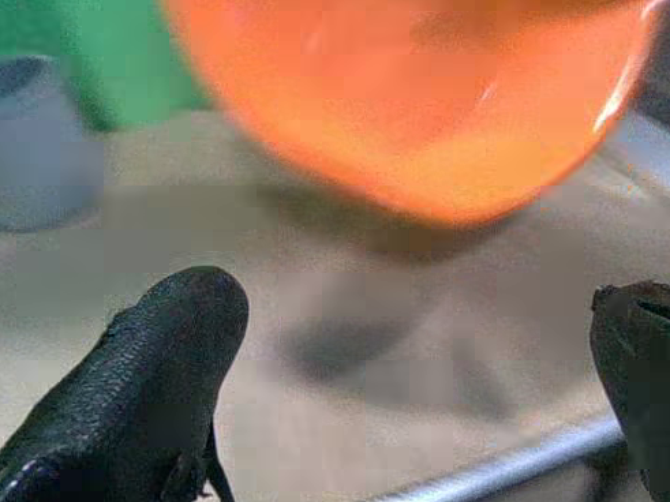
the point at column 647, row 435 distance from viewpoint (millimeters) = 78
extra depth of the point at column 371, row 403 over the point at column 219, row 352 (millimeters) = 138
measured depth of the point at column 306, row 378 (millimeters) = 243
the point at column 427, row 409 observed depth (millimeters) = 222
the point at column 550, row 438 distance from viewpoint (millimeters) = 205
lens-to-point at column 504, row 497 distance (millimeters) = 197
